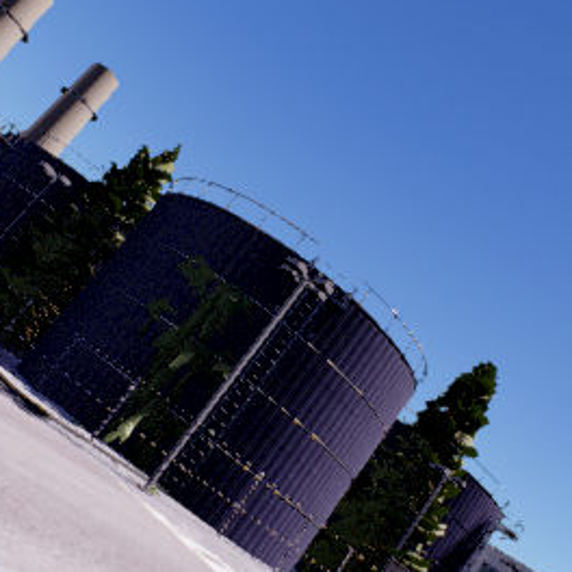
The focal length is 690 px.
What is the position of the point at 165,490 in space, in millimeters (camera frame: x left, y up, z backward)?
(5232, -8932, -29498)

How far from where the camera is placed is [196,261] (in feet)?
109

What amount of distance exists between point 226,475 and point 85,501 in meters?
15.9

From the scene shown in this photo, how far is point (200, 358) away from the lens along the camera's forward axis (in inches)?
1224

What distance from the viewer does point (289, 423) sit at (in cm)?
3174

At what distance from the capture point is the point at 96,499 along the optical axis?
16.4m

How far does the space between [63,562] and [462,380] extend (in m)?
37.7

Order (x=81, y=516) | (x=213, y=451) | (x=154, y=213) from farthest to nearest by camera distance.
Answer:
(x=154, y=213) > (x=213, y=451) > (x=81, y=516)

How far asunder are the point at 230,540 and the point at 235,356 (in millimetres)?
8313

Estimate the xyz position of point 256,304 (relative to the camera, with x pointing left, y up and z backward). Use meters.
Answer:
(1.39, -0.95, -31.99)

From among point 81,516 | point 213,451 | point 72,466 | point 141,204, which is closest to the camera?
point 81,516

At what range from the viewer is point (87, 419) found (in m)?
30.5

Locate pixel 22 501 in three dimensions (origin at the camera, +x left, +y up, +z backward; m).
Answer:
(4.31, -3.55, -11.12)

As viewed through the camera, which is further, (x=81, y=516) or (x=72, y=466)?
(x=72, y=466)

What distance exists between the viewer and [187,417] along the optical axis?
30355mm

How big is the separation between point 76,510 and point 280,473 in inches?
751

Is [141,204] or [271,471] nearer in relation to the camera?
[271,471]

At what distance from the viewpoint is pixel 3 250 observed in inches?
1809

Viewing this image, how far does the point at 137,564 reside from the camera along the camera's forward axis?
12.8 m

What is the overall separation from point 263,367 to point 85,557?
68.8 ft

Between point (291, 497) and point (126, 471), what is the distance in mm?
9533

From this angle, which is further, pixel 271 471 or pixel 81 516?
pixel 271 471

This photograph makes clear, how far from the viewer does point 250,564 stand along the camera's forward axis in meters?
27.0
